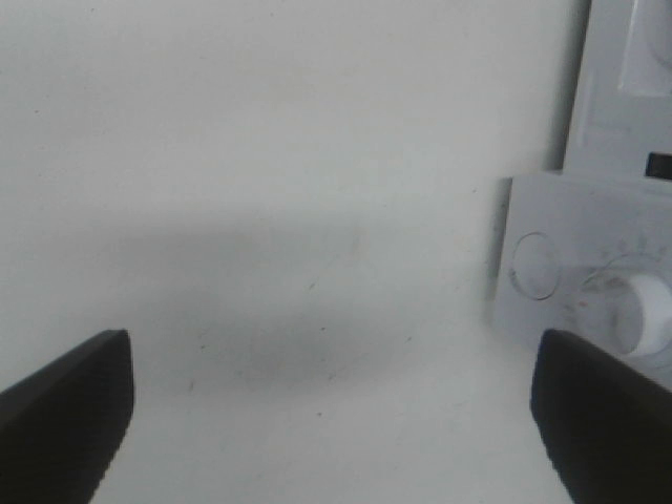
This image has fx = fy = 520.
Tell me how far it is between the spot at [233, 273] and the spot at [585, 219].
A. 26 cm
B. 18 cm
Answer:
B
Tell me how far it is between the spot at [158, 277] and the spot at [602, 405].
A. 39 cm
B. 69 cm
C. 22 cm
D. 123 cm
Answer:
C
Tell me how far it is between the spot at [639, 447] and the spot at [61, 55].
A. 13 cm
B. 24 cm
Answer:
B
Find the depth of the spot at [639, 447].
A. 17 cm
B. 9 cm
Answer:
B
From where this photo was taken, how far away is the spot at [233, 273]?
A. 113 cm
B. 28 cm
C. 71 cm
D. 44 cm
Answer:
B
Camera distance of the spot at [158, 277]?
A. 40 cm
B. 26 cm
Answer:
B
